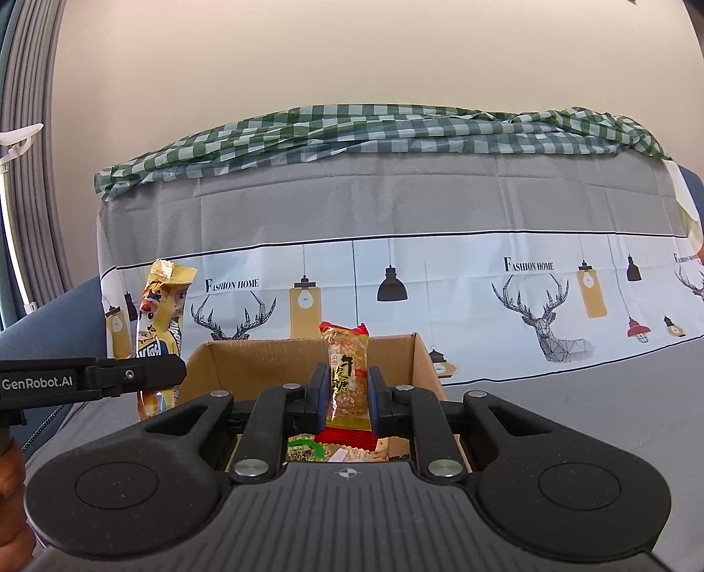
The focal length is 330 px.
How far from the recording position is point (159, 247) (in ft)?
2.04

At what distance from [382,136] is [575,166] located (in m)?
0.47

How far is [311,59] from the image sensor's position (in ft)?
2.21

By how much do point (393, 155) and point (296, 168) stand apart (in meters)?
0.19

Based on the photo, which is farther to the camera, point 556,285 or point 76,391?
point 556,285

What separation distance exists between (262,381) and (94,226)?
2.793 ft

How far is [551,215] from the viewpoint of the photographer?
0.60 metres

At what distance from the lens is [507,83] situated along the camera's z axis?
0.68 m

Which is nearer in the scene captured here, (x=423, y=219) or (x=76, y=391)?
(x=76, y=391)

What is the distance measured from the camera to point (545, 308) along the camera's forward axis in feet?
1.87

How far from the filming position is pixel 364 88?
0.70m

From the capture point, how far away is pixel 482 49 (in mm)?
647

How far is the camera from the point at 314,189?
2.019 ft

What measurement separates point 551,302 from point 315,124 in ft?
1.97

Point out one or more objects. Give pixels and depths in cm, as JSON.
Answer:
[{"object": "green checked cloth", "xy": [374, 127], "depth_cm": 60.0}, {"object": "cardboard box", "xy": [422, 356], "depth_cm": 35.1}]

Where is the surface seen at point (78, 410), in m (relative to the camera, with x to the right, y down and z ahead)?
(-0.484, 0.205, 0.411)

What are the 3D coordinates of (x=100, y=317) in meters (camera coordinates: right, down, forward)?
(-0.501, 0.045, 0.522)

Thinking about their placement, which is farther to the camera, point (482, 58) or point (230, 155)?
point (482, 58)
